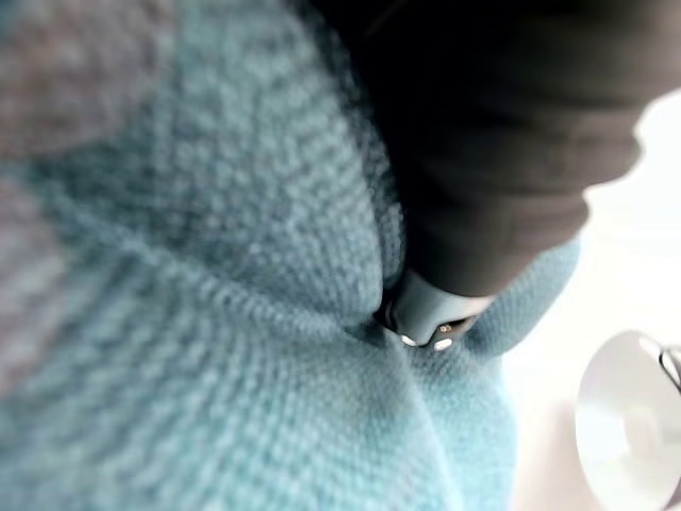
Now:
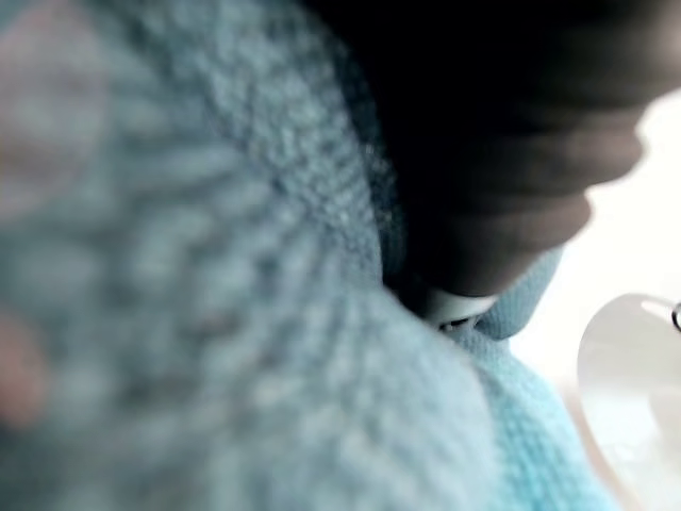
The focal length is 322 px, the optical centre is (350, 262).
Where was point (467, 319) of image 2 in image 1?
on the gripper
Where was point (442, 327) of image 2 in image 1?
on the gripper
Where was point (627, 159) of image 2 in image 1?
on the gripper
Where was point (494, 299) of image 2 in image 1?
on the gripper
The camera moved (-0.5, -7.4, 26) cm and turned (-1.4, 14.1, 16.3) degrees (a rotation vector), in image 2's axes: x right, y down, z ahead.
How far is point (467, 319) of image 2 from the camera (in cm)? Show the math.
Match in image 1: it moves with the camera, so can't triangulate
Estimated depth ≈ 8.1 cm
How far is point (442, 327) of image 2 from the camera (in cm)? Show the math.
Match in image 1: it moves with the camera, so can't triangulate
Estimated depth ≈ 8.2 cm
